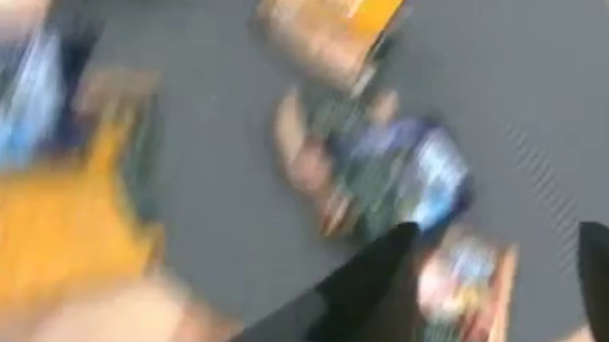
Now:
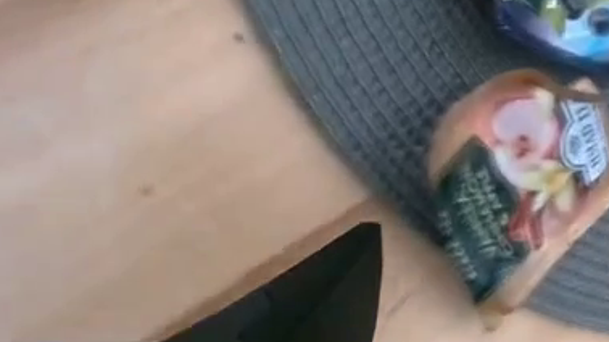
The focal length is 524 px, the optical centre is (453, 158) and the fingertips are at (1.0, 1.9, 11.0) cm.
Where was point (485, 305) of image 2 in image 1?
out of view
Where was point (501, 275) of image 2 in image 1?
out of view
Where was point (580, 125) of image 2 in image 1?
[462, 256]
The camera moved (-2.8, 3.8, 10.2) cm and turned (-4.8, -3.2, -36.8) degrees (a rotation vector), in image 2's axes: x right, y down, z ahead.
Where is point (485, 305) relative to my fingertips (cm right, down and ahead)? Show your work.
Match in image 1: out of view, so can't triangulate
Depth by eye ≈ 14.5 cm
Right of the camera = (x − centre x) × depth / focal length = (485 − 453) × 14.5 / 524 = 0.9 cm
Down from the camera = (y − centre y) × depth / focal length = (305 − 158) × 14.5 / 524 = 4.1 cm
Offset = (right, down, depth) − fingertips = (0.9, 4.1, 14.5) − (1.0, 1.9, 11.0) = (-0.1, 2.2, 3.5) cm
Between the fingers? no
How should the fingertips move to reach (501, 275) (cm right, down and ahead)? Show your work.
Match in image 1: out of view, so can't triangulate
Depth by eye ≈ 14.4 cm
Right of the camera = (x − centre x) × depth / focal length = (501 − 453) × 14.4 / 524 = 1.3 cm
Down from the camera = (y − centre y) × depth / focal length = (275 − 158) × 14.4 / 524 = 3.2 cm
Offset = (right, down, depth) − fingertips = (1.3, 3.2, 14.4) − (1.0, 1.9, 11.0) = (0.3, 1.3, 3.4) cm
Between the fingers? no
